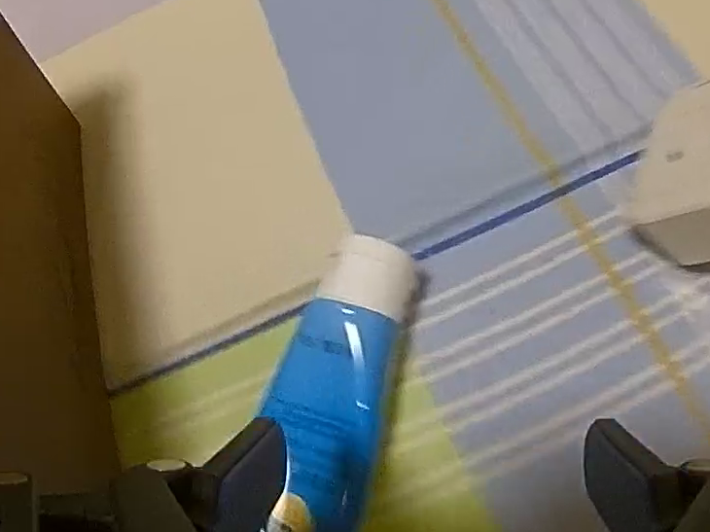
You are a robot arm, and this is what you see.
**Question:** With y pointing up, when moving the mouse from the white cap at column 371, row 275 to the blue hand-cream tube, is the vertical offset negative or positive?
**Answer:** negative

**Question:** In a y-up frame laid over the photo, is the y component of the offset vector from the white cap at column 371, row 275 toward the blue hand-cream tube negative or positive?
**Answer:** negative

